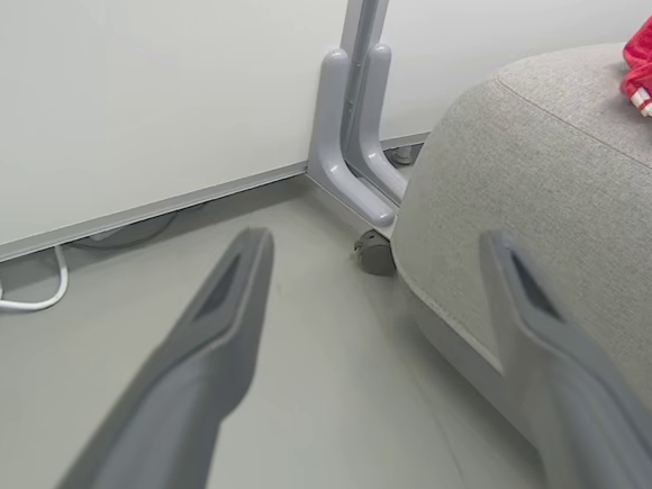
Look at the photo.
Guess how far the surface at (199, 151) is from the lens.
About 0.659 meters from the camera.

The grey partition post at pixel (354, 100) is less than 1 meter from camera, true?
yes

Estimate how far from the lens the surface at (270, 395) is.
The depth is 0.582 meters.

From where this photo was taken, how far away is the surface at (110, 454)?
0.068 meters from the camera.

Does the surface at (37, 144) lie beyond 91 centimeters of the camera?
no

